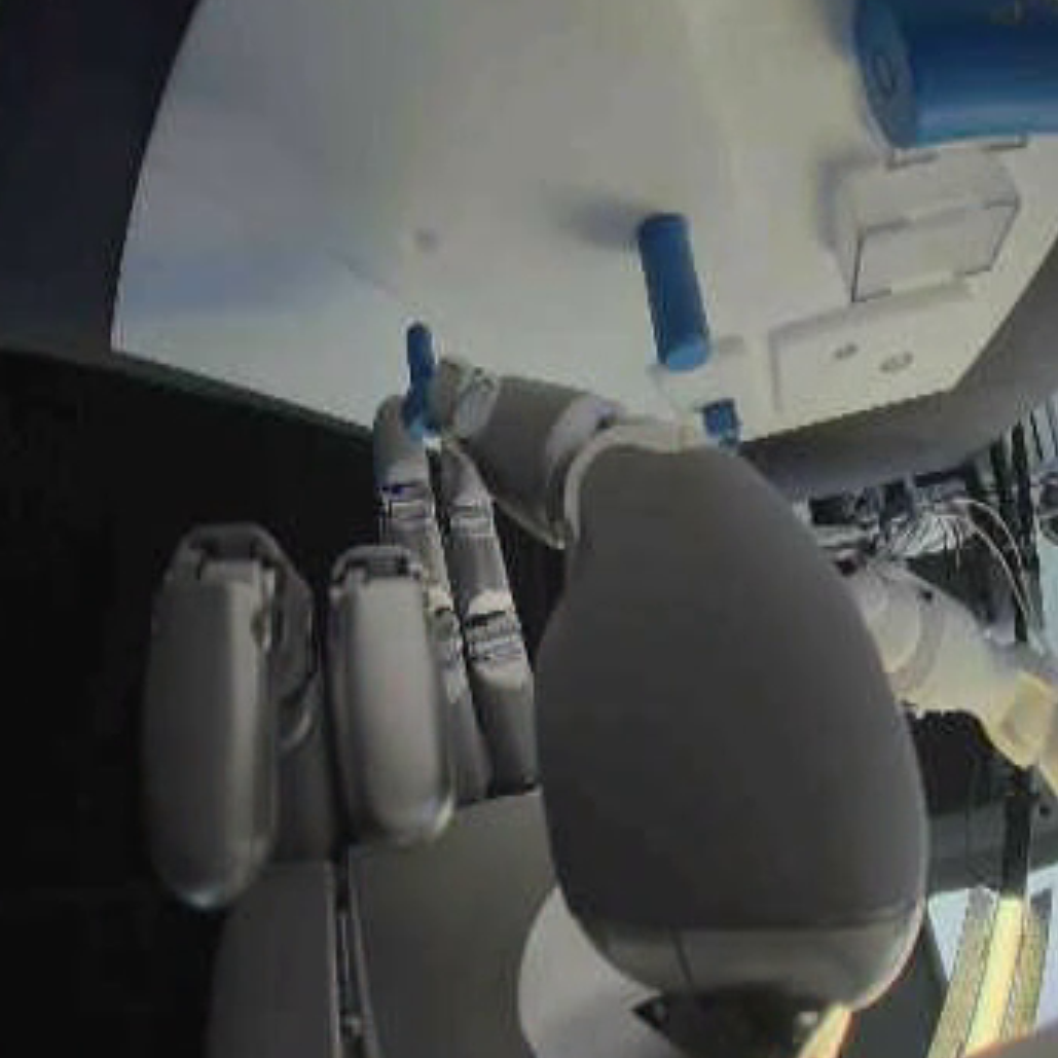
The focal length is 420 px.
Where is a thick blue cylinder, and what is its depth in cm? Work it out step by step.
Location: (680, 331)
Edge pixels: (661, 218), (687, 370)
Size in the image = √((687 - 661)² + (370 - 218)²) = 154 px
Real size ≈ 4.2 cm
Distance from the camera = focal length × real size / size in the image = 420 × 4.2 / 154 = 11.5 cm
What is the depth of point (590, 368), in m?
0.212
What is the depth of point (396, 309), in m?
0.149
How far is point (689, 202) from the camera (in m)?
0.116
